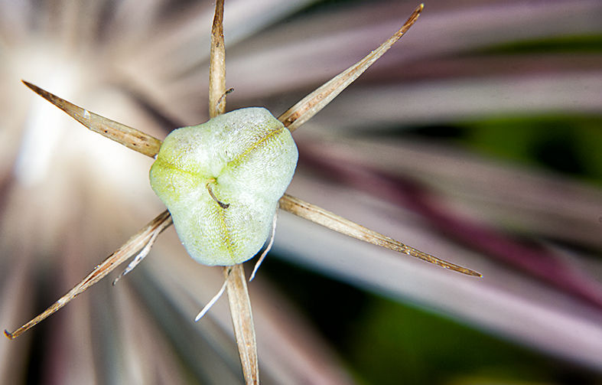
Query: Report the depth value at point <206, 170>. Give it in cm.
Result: 3.3
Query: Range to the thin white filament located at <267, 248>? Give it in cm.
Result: 3.7
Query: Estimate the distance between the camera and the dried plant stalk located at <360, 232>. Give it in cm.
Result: 3.3
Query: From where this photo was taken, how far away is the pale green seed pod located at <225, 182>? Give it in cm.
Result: 3.2
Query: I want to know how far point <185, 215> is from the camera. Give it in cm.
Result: 3.4
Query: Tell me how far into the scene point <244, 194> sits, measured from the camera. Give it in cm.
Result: 3.3
